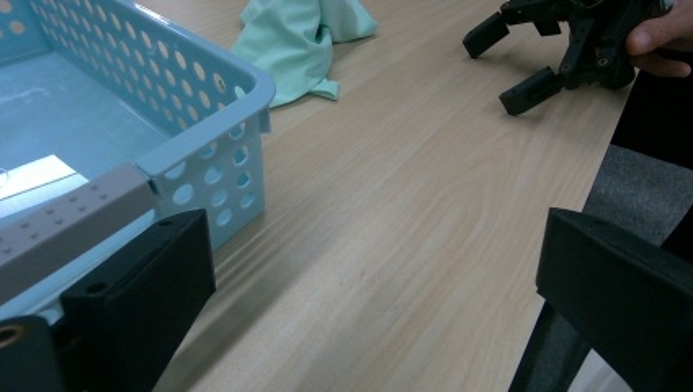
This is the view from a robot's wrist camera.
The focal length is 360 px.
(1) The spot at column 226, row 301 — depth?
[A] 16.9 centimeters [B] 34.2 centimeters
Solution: [A]
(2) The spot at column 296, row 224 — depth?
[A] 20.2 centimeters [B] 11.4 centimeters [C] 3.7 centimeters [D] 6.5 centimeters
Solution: [A]
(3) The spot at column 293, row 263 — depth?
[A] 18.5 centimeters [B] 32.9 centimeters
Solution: [A]
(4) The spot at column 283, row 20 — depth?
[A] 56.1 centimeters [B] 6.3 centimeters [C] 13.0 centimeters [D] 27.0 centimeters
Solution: [D]
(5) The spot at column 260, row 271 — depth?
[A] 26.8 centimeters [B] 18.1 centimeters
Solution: [B]
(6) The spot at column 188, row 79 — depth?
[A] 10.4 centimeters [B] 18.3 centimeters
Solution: [B]
